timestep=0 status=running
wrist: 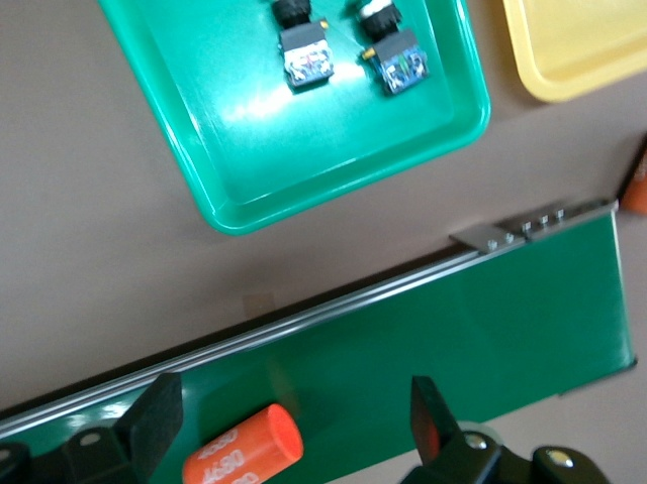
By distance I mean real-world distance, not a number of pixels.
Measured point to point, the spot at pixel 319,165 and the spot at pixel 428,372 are one hundred ninety-seven millimetres apart.
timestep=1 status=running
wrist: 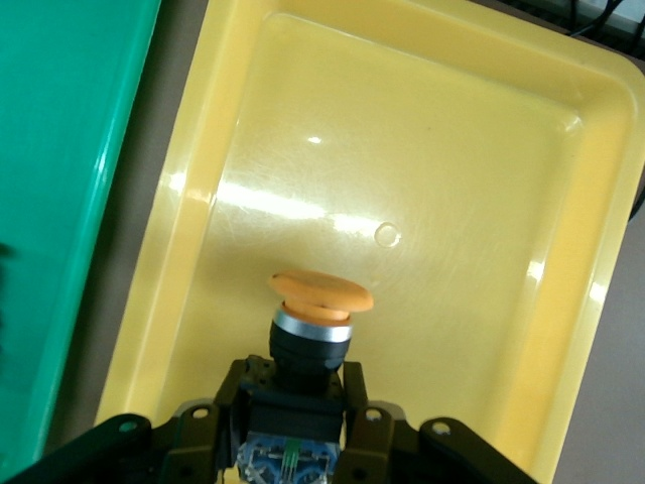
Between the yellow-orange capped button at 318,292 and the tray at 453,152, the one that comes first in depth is the yellow-orange capped button.
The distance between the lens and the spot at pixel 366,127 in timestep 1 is two hundred forty millimetres.
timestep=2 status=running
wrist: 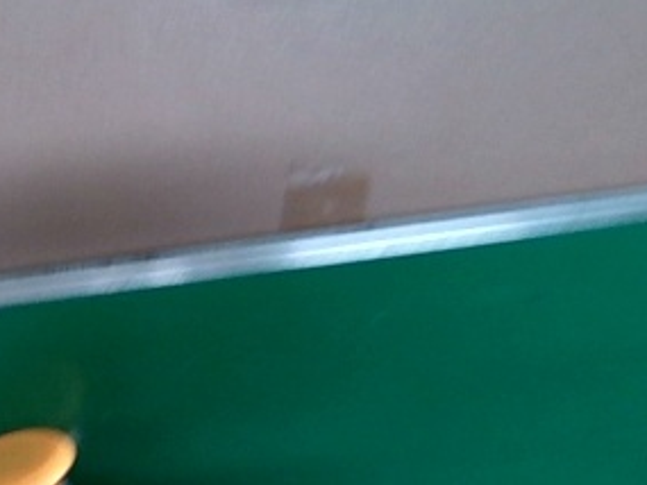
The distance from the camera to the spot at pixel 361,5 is three hundred five millimetres.
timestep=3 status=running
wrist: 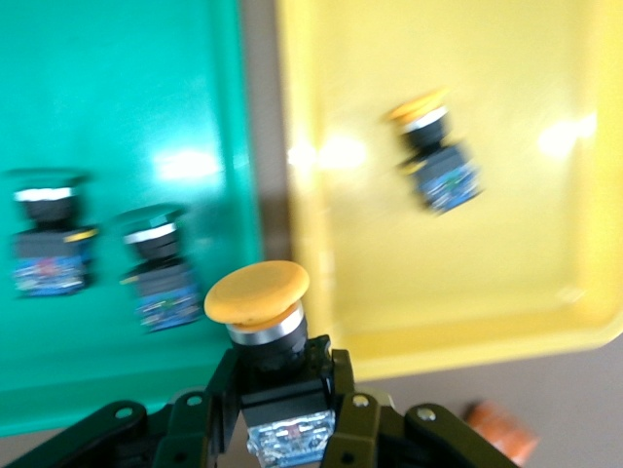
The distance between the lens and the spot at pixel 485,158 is two hundred eighty-eight millimetres.
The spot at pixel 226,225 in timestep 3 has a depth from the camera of two hundred sixty-six millimetres.
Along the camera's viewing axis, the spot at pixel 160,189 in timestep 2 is three hundred eight millimetres out.
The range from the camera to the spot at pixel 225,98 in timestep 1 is two hundred sixteen millimetres.
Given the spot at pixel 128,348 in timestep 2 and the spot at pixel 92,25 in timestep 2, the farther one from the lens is the spot at pixel 92,25 in timestep 2.
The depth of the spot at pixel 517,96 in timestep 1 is two hundred fifty millimetres.
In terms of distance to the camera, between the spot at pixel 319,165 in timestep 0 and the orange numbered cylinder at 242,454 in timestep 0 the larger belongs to the spot at pixel 319,165 in timestep 0.
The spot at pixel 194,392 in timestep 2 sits two hundred fifty-one millimetres from the camera.
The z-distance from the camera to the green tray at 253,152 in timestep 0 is three hundred thirty-two millimetres.
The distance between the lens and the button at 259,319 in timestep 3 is one hundred thirty-three millimetres.
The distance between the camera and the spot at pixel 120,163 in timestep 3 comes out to two hundred fifty-two millimetres.
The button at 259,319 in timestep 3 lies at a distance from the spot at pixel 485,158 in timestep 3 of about two hundred thirty-three millimetres.
